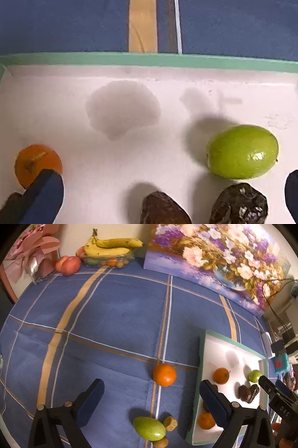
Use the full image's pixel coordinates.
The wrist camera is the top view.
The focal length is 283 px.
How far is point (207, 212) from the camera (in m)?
0.19
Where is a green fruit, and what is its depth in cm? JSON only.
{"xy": [243, 151], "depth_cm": 17.5}
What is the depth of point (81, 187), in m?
0.19
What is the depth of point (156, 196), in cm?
17.4
